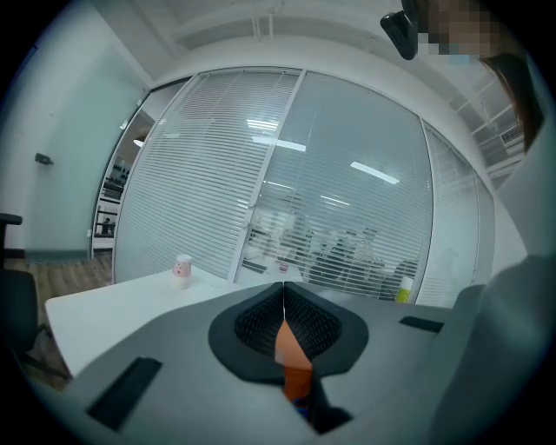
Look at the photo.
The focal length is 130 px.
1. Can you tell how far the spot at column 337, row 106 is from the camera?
That's 66.4 centimetres.
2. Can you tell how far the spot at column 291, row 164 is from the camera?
That's 62.7 centimetres.
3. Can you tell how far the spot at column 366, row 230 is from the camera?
That's 58.0 centimetres.
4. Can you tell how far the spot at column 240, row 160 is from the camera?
That's 64.0 centimetres.
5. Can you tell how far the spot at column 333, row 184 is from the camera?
That's 61.0 centimetres.
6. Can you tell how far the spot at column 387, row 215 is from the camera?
That's 58.1 centimetres.
